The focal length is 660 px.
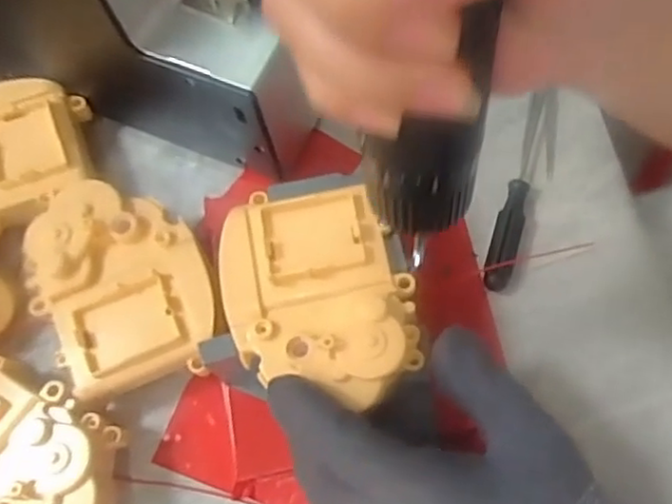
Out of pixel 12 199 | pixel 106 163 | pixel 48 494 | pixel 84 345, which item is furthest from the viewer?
pixel 106 163

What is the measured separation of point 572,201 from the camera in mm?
335

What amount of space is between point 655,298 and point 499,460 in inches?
5.55

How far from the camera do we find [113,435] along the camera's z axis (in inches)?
11.41

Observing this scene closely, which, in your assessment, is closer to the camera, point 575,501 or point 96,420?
point 575,501

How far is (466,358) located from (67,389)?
0.171 metres

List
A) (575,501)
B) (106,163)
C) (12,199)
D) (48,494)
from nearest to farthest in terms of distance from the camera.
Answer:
(575,501), (48,494), (12,199), (106,163)

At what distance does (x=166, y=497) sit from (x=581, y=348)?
7.98 inches

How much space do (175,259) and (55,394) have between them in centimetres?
7.5

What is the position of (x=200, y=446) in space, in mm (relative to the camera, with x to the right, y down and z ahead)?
(-61, 90, 312)

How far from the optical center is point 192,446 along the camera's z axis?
313 mm

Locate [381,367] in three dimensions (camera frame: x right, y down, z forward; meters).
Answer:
(0.018, 0.044, 0.249)

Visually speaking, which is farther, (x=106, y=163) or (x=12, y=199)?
(x=106, y=163)

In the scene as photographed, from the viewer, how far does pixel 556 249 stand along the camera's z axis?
322 millimetres

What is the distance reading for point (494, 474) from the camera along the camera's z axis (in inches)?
8.96

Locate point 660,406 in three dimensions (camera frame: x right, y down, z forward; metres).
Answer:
(0.153, 0.073, 0.289)

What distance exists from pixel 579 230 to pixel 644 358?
74 millimetres

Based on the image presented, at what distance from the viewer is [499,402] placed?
242mm

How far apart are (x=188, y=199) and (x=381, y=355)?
0.529ft

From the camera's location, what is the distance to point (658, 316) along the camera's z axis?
308mm

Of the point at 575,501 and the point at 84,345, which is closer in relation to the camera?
the point at 575,501

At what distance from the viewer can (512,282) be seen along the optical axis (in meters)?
0.317

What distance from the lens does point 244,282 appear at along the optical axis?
0.909 feet
